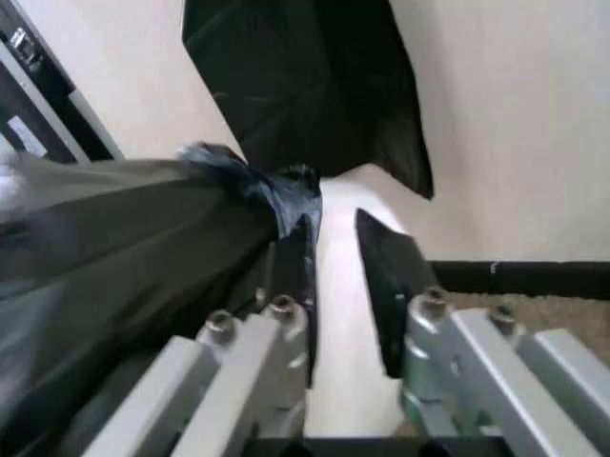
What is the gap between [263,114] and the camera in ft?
1.46

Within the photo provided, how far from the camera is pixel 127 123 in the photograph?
678mm

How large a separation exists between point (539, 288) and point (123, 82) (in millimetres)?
782

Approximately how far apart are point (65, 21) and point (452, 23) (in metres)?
0.69

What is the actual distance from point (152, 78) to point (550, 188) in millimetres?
634

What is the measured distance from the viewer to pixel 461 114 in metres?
0.37

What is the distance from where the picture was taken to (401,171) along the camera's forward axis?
1.269 feet

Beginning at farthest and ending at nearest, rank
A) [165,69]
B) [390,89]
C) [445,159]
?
[165,69], [445,159], [390,89]

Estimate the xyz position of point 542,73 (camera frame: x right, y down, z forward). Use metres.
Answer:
(0.243, -0.119, 0.308)

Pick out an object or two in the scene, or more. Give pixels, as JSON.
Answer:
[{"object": "stretched bag", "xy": [133, 218]}]

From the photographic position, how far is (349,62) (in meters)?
0.37

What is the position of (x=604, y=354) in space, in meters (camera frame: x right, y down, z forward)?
(0.385, 0.119, 0.389)

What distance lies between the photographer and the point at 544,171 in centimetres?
35.6

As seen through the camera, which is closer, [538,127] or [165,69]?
[538,127]

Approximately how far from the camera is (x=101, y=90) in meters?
0.66

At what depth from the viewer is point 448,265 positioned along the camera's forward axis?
0.50m

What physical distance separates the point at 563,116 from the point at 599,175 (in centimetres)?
6.9
